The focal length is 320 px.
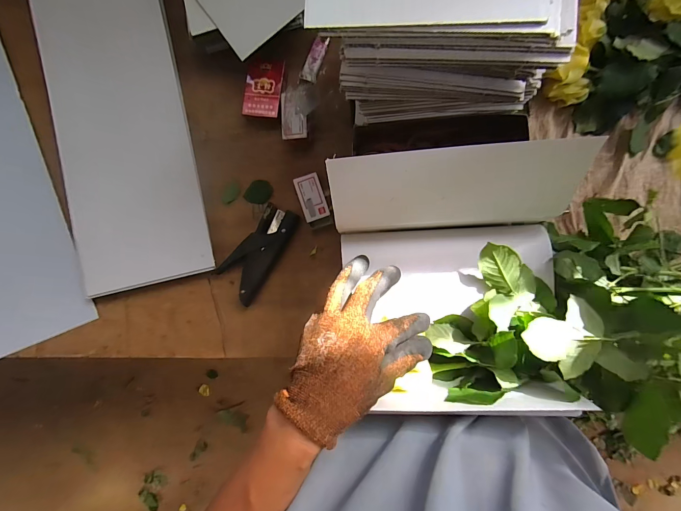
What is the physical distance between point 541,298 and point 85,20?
0.783 metres

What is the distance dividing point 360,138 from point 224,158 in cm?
22.5

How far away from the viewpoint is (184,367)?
1528 mm

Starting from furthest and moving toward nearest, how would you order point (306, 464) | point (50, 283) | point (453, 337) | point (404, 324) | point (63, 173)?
point (50, 283) → point (63, 173) → point (453, 337) → point (404, 324) → point (306, 464)

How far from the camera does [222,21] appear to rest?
1.455ft

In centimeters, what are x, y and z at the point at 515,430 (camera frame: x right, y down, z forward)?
(16.6, 16.6, 30.1)

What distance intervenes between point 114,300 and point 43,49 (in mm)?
424

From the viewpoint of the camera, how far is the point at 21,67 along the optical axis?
54.4cm

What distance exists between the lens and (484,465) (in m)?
0.255

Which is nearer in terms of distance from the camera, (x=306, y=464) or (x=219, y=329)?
(x=306, y=464)

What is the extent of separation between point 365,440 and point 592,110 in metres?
0.507

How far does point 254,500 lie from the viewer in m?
0.250

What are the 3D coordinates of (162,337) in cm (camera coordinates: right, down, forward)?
(-28.8, 13.2, 51.4)

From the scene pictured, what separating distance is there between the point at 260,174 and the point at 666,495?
188.6 centimetres

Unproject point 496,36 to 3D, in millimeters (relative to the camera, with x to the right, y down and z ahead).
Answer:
(103, -144, 209)

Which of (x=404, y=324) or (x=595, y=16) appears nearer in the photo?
(x=404, y=324)

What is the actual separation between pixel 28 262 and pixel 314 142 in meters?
0.653

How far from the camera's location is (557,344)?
260 millimetres

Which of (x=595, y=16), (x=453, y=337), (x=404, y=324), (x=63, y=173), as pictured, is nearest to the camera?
(x=404, y=324)

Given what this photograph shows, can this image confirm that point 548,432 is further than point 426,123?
No

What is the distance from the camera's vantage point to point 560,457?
320 millimetres

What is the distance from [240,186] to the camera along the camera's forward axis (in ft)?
1.634

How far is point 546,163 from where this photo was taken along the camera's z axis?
258 millimetres
